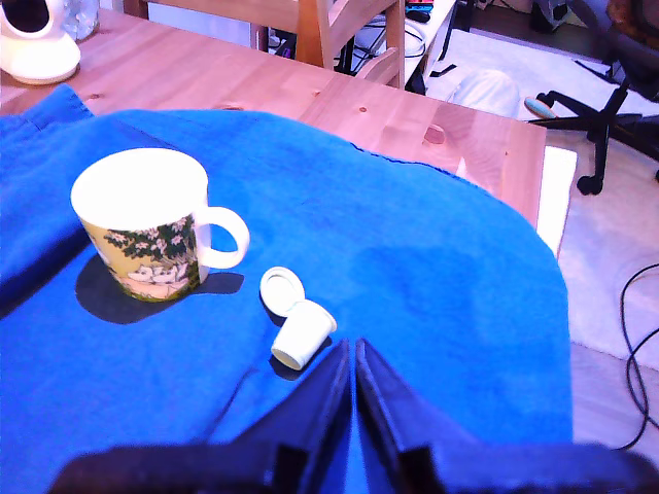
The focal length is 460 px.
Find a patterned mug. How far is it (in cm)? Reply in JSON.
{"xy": [149, 226], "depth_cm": 27.8}
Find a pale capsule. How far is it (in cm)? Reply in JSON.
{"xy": [301, 337], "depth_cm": 30.0}
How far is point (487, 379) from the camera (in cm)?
30.6
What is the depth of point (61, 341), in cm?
30.5
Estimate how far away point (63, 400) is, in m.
0.28
